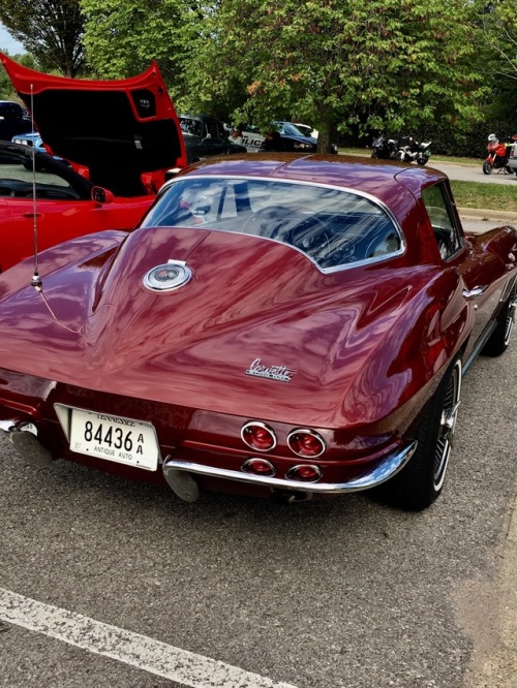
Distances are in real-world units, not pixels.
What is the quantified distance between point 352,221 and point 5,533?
6.83 feet

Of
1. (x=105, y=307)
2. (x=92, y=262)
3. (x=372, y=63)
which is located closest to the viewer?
(x=105, y=307)

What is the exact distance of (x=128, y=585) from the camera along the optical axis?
2596mm

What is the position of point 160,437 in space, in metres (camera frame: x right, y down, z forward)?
(-0.35, 0.34, 2.54)

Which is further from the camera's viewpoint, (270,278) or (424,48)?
(424,48)

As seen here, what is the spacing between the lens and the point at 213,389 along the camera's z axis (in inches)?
98.2

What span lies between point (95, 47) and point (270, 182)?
23.0 metres

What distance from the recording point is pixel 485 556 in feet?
9.41

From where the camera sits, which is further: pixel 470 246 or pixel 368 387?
pixel 470 246

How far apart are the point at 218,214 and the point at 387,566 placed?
1889 millimetres

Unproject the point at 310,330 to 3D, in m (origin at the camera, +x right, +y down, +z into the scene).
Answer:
(0.20, -0.05, 2.75)

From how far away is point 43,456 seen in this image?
284cm

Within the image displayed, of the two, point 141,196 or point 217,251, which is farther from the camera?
point 141,196

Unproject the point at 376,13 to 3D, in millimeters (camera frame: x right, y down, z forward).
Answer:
(2488, -6941, 14852)

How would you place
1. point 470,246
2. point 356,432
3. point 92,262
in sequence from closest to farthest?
1. point 356,432
2. point 92,262
3. point 470,246

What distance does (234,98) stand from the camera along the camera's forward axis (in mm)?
17797

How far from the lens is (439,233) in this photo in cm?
412

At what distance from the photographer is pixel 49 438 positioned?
2.78 metres

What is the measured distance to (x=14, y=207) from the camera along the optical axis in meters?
5.66

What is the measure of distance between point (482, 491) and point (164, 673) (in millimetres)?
1868

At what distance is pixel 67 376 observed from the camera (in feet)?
8.70

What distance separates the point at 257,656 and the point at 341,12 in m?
14.9

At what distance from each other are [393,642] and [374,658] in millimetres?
110
